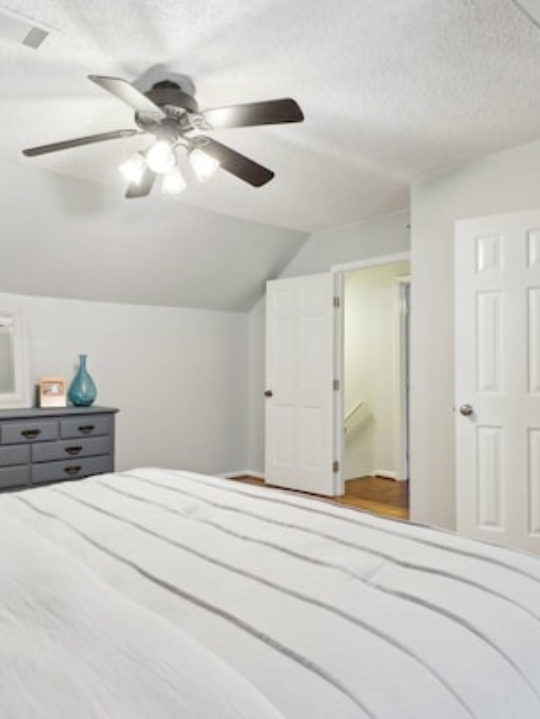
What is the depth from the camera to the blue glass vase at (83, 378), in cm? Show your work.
Edge pixels: (82, 353), (82, 407)
True span parallel to the image plane ≈ 42.0 cm
Apparent span = 407 − 353 = 54 px
Focal length ≈ 520 px
Distance = focal length × true span / apparent span = 520 × 42.0 / 54 = 404.4 cm
